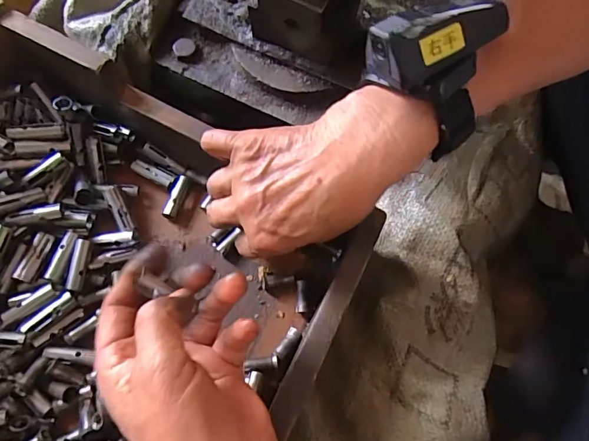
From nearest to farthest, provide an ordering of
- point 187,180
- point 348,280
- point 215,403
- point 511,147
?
point 215,403, point 348,280, point 187,180, point 511,147

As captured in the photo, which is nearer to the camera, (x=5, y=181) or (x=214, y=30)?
(x=5, y=181)

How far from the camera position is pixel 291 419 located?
0.866 feet

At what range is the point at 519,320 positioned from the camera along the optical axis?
695 millimetres

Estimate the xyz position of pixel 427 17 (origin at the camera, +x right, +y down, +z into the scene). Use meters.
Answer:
(0.064, -0.097, 0.214)

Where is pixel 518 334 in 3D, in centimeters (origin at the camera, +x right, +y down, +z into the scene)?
(34.0, 17.4, 67.8)

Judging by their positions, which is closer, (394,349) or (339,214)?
(339,214)

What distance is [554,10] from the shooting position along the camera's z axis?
25.7 centimetres

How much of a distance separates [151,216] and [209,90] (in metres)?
0.118

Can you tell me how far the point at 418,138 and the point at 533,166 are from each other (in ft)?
0.736

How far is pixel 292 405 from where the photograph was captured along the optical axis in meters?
0.267

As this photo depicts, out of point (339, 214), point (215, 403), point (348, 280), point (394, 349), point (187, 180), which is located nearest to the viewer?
point (215, 403)

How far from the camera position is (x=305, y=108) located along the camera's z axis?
37.4cm

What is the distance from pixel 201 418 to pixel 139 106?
0.782ft

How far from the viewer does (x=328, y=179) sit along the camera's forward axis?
0.848 feet

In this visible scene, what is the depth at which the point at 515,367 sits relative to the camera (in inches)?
25.05

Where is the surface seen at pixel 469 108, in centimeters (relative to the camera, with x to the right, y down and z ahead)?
(10.0, -6.4, 25.6)

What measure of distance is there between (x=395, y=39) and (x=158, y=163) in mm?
225

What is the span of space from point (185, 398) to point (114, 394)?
44mm

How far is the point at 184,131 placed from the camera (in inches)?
13.11

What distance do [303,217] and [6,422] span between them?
22.5 centimetres

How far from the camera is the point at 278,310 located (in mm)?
342

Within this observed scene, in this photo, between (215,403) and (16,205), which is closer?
(215,403)
